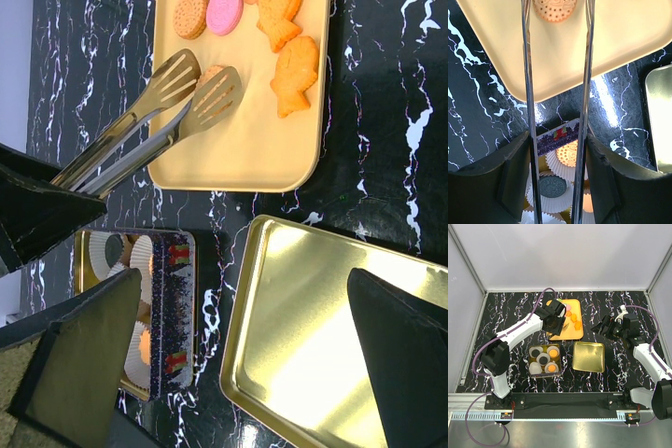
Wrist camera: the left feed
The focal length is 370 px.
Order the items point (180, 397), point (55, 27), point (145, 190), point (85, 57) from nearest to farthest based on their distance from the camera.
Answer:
point (180, 397) < point (145, 190) < point (85, 57) < point (55, 27)

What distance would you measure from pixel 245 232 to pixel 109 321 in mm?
237

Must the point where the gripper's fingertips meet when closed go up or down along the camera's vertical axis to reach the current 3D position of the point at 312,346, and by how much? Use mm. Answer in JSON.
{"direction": "down", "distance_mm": 80}

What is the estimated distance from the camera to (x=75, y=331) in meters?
0.095

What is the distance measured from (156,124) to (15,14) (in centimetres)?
53.9

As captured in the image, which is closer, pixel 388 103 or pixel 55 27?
pixel 388 103

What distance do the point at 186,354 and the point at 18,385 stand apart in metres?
0.331

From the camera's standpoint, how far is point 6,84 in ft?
2.441

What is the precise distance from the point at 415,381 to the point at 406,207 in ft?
0.603

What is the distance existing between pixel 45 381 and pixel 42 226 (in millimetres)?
219

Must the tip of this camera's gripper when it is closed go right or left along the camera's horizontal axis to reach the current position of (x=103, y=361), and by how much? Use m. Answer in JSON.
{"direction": "left", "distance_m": 0.044}

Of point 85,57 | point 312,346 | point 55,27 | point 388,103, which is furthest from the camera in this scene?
point 55,27

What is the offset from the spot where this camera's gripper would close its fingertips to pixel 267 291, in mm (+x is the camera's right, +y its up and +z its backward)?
(31, -40, -177)

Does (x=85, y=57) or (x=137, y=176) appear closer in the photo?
(x=137, y=176)

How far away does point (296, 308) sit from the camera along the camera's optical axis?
30.6cm

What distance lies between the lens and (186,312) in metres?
0.384

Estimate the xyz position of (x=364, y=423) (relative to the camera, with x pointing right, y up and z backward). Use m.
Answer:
(0.105, -0.149, -0.263)

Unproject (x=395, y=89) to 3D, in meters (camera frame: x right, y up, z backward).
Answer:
(0.121, 0.095, -0.251)

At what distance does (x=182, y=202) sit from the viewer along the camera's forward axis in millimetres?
410

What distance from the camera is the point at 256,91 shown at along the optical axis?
0.334m

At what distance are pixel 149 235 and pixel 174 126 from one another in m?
0.107

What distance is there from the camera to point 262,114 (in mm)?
329

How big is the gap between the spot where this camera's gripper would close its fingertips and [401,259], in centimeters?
15.1

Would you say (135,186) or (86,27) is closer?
(135,186)

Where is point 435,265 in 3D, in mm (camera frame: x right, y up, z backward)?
(134, -26, -221)

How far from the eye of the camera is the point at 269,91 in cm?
32.4

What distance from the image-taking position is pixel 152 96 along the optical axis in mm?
341
